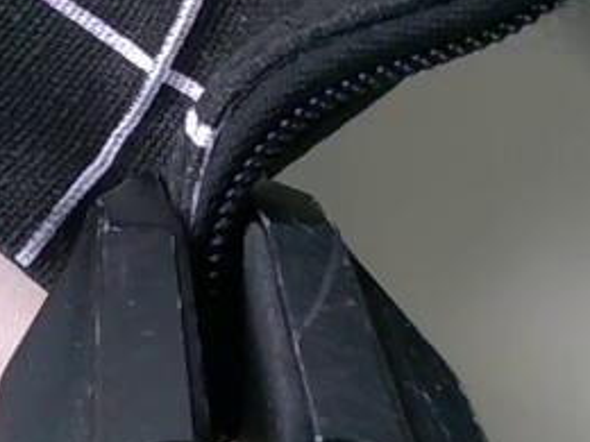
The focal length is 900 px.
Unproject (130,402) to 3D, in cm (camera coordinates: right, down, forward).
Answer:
(-1.2, 1.3, 6.4)

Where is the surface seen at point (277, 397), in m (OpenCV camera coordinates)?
(-0.001, 0.013, 0.066)

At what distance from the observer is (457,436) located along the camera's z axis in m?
0.07

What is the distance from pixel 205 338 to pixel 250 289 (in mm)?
12

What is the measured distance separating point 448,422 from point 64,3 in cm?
6.4

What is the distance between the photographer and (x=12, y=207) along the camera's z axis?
98 mm

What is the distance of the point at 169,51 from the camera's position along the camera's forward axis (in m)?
0.10

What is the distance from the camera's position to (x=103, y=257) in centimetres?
7.5

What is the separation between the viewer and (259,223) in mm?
80

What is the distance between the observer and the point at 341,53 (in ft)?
0.27

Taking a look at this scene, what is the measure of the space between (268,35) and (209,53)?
0.02 m

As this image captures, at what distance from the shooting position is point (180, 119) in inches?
3.99

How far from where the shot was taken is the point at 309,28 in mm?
83

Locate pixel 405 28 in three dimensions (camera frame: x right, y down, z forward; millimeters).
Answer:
(9, -17, 81)

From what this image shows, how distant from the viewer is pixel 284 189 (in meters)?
0.09
